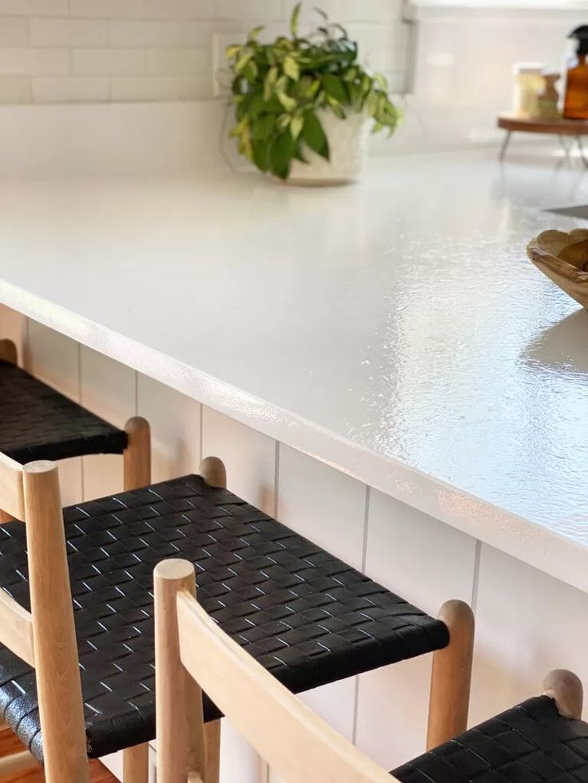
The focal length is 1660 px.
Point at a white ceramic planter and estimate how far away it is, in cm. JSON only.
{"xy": [340, 152], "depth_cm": 325.8}
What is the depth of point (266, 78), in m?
3.232
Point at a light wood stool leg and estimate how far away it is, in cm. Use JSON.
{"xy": [54, 629], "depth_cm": 193.8}
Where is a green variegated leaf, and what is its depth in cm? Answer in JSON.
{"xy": [315, 135], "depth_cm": 323.0}
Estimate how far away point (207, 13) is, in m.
3.419
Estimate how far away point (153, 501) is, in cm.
238.9
